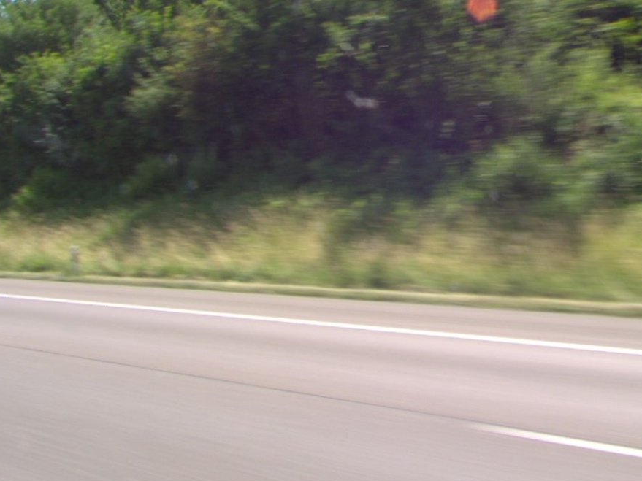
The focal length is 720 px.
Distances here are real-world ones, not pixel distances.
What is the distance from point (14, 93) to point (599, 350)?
38.2 metres

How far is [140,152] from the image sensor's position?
34198 mm

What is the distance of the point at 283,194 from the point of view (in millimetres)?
24698

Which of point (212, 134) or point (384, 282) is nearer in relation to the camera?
point (384, 282)

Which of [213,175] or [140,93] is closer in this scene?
[213,175]

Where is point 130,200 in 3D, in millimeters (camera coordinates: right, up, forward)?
(-7982, 1663, 32227)

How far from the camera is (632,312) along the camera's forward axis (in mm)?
11591

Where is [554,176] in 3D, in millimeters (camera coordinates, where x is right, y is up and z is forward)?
(6333, 1652, 18727)

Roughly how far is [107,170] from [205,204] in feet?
39.0

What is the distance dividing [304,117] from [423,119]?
5.69 meters

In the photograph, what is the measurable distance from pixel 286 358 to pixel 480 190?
14.0 metres

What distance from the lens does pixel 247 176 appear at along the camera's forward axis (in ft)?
94.2

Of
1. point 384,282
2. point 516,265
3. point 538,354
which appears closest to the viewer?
point 538,354

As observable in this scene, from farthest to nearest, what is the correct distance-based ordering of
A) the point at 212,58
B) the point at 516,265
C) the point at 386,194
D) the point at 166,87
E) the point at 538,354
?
1. the point at 166,87
2. the point at 212,58
3. the point at 386,194
4. the point at 516,265
5. the point at 538,354

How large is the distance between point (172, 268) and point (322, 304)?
9867 mm

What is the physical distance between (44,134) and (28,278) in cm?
1735

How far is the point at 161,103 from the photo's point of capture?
32062 millimetres

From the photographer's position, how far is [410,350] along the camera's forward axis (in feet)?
28.7

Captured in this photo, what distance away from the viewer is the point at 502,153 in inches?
741

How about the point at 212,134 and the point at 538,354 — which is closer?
the point at 538,354

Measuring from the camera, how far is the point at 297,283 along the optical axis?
17521 mm

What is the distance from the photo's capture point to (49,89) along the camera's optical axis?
128ft

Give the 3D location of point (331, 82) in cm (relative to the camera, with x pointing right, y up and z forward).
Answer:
(46, 586, 2776)
